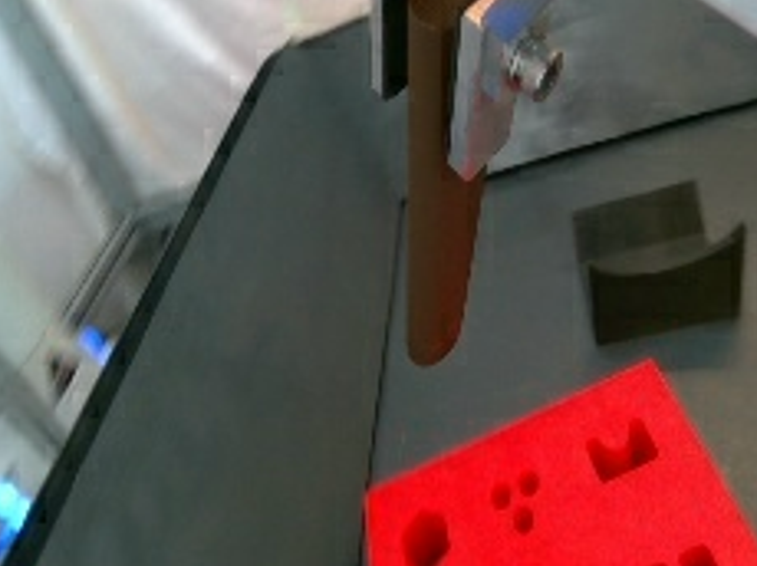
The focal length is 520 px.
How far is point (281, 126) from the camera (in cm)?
62.6
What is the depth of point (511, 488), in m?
0.36
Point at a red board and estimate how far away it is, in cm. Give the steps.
Location: (603, 508)
Edges: (370, 495), (729, 495)
Size in the image = 729 - 370 = 359 px
Real size: about 23.8 cm
Distance from the camera = focal length * real size / size in the image = 520 * 23.8 / 359 = 34.5 cm
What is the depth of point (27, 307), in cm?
48.7
